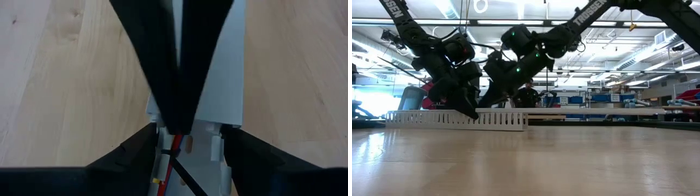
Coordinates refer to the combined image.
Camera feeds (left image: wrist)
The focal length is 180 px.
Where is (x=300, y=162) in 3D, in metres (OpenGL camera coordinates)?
(0.043, -0.022, -0.060)

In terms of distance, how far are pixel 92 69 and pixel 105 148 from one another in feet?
0.24

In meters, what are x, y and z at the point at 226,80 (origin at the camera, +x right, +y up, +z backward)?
(0.027, 0.010, -0.094)

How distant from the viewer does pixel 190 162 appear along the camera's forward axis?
125mm

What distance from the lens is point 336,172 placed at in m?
0.04

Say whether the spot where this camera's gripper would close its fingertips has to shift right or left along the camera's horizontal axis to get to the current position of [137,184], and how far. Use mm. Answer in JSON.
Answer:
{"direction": "left", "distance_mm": 25}

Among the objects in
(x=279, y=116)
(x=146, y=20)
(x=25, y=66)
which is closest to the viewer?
(x=146, y=20)

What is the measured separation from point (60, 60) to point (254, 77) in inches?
7.15

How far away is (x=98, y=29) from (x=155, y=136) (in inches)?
5.69

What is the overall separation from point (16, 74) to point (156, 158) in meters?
0.17

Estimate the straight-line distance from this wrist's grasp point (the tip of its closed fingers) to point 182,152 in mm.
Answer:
27

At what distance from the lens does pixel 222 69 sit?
9.6cm

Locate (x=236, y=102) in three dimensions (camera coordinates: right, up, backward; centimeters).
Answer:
(3.1, -0.1, -9.0)

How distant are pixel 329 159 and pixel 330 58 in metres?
0.09

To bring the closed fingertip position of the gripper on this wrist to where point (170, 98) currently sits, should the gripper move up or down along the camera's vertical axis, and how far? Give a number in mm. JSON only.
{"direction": "up", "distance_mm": 20}

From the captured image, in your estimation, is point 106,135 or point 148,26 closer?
point 148,26

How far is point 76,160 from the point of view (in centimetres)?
13.2

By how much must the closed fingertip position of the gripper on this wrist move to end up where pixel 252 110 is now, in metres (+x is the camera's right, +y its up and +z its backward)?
(0.051, 0.010, -0.030)

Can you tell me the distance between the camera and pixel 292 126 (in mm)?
133

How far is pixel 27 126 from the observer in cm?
14.5

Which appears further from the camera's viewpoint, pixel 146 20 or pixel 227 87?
pixel 227 87

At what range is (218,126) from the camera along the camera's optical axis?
9.1 cm

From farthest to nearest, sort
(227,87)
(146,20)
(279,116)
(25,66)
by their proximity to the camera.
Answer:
(25,66) → (279,116) → (227,87) → (146,20)

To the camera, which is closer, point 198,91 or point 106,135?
point 198,91

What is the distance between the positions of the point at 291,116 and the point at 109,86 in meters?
0.15

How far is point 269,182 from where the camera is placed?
62mm

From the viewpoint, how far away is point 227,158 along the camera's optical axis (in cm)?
9.7
